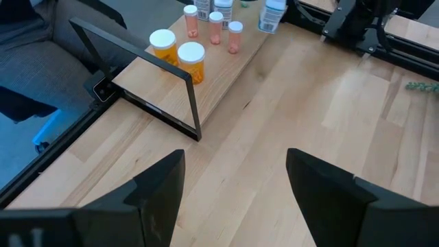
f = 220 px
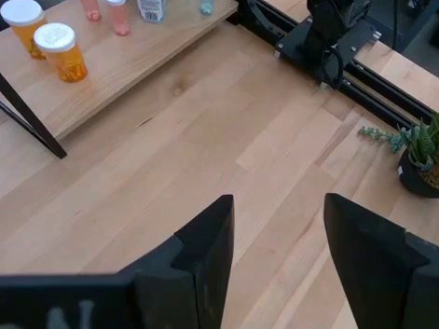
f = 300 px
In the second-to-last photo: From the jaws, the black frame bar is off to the left as seen in the photo.
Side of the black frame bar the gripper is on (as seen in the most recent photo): right
